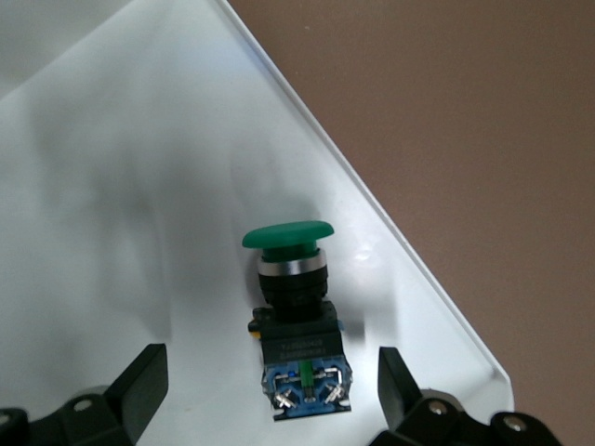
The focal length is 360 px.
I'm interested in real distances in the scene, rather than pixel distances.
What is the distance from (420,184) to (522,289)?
0.278 ft

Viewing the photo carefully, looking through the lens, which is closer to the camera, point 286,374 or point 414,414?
point 414,414

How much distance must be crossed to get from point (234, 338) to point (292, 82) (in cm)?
13.1

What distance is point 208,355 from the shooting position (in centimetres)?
17.2

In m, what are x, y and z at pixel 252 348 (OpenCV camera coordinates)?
(-0.023, 0.060, 0.172)

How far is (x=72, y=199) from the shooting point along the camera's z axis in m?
0.167

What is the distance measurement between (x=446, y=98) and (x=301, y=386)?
0.161 m

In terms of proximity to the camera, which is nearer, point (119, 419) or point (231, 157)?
point (119, 419)

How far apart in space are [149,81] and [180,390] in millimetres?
148

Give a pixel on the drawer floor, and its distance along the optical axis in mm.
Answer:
(139, 186), 168 mm

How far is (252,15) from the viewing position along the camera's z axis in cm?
18.2

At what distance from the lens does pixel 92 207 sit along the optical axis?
0.168m

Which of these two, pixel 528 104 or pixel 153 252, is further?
pixel 528 104

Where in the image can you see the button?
(296, 307)

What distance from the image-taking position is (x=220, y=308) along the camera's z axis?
0.563 ft

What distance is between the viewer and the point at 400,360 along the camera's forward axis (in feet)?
0.436

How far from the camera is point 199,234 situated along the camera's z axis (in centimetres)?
17.0

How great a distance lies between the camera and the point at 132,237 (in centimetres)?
16.9

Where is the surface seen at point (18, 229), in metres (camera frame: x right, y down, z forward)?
(-0.132, 0.003, 0.167)
